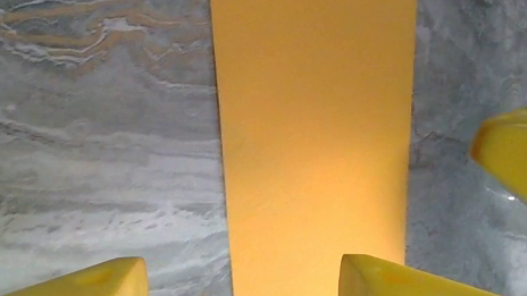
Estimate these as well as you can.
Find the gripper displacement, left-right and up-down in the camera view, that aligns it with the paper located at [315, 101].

Right 3cm / up 1cm

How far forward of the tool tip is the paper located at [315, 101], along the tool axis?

Around 8cm

